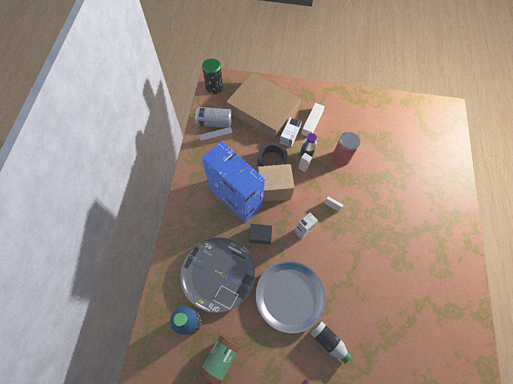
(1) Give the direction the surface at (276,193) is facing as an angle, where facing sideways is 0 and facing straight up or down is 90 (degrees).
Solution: 1
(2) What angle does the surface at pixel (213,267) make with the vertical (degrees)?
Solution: 90
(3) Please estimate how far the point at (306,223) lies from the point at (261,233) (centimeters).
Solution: 14.6
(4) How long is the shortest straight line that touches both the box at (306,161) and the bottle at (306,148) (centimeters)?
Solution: 1.3
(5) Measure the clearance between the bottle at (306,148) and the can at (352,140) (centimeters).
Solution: 6.9
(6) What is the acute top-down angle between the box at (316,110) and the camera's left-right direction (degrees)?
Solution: 65
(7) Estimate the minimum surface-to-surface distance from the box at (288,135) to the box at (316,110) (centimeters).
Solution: 1.2
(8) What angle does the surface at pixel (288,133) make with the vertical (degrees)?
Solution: 90
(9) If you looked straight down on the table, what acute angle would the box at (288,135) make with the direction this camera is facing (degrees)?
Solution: 21
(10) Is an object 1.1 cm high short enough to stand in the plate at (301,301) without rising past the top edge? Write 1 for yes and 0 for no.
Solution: 1
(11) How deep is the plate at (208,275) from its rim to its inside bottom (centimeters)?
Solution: 2.1
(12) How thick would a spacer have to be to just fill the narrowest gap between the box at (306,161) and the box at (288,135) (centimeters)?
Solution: 7.3
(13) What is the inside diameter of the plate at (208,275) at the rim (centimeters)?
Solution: 22.0
